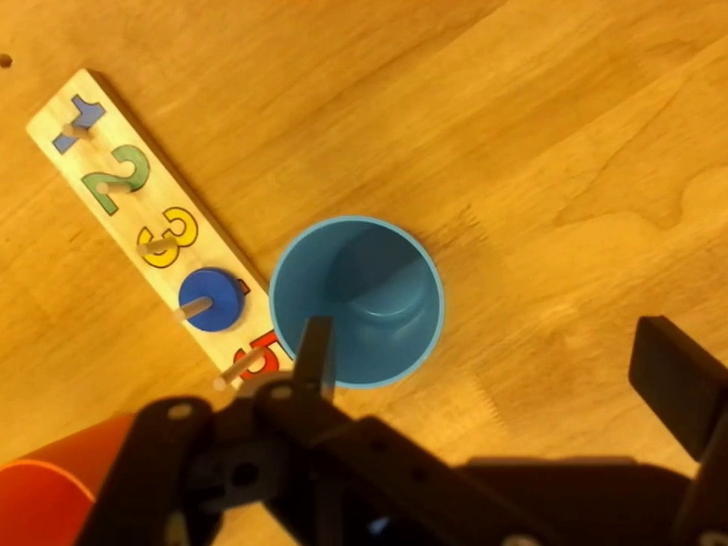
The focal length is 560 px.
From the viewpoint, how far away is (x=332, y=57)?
31.2cm

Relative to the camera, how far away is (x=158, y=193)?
336 mm

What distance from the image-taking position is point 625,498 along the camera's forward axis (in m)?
0.086

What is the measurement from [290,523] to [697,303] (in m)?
0.271

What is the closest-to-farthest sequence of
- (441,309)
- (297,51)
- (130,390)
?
(441,309) → (297,51) → (130,390)

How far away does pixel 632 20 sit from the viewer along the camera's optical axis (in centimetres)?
27.9

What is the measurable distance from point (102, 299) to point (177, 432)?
29.7 cm

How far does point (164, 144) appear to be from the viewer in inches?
13.38

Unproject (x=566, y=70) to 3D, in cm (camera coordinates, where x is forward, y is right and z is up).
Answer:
(28.9, 10.6, 10.7)

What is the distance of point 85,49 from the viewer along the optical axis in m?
0.340

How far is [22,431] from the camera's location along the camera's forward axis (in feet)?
1.291

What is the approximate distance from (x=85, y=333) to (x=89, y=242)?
0.060 m

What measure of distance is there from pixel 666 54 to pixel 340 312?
220 mm

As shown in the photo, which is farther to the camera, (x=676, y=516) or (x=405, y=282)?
(x=405, y=282)

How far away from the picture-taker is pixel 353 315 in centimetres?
32.8

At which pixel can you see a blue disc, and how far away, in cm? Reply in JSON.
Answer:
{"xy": [221, 291], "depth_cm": 33.0}

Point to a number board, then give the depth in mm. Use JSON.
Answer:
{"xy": [155, 224], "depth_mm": 340}

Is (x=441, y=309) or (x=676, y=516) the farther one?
(x=441, y=309)

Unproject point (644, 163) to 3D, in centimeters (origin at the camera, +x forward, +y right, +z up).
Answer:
(28.8, 14.8, 5.8)
